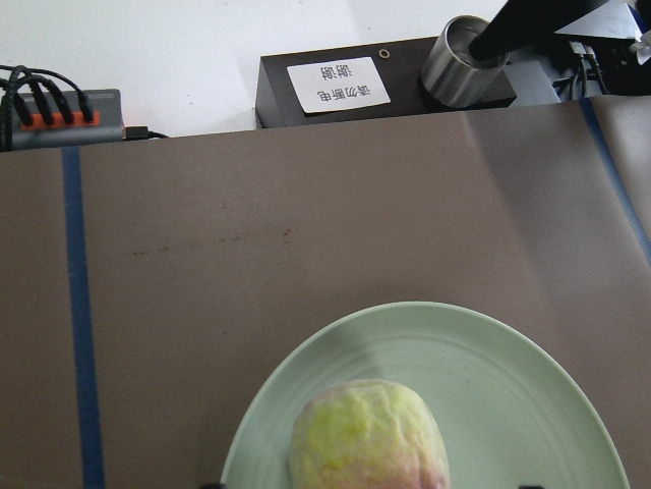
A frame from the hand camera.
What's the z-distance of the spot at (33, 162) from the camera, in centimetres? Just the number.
29.4
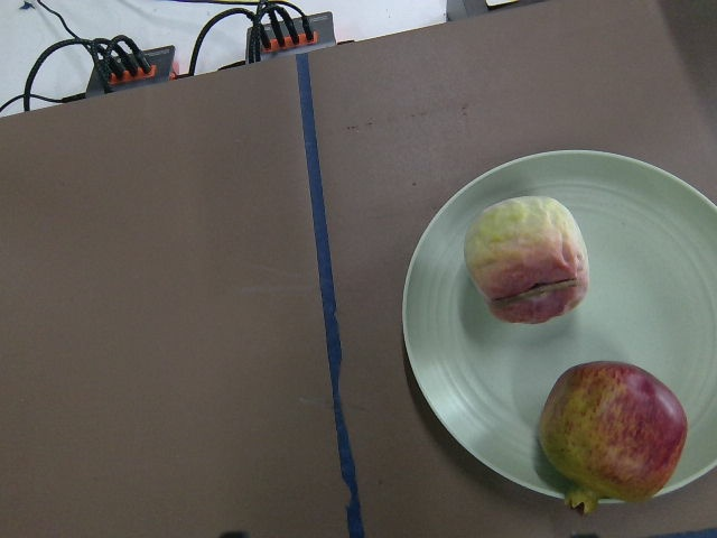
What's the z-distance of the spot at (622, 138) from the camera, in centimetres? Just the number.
39.2
